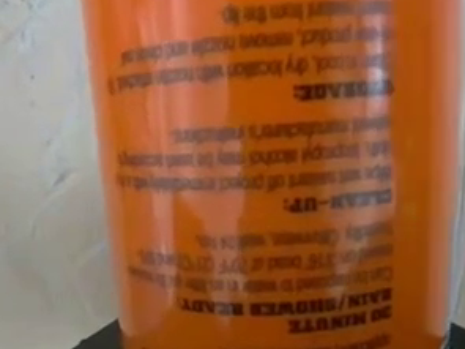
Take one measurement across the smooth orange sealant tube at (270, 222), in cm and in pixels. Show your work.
Physical size: about 4.7 cm
Endpoints: (109, 222), (453, 222)
Size in pixels = 453 - 109 = 344 px
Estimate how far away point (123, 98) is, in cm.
6.3
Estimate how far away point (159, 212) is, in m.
0.062
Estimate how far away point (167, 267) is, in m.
0.063
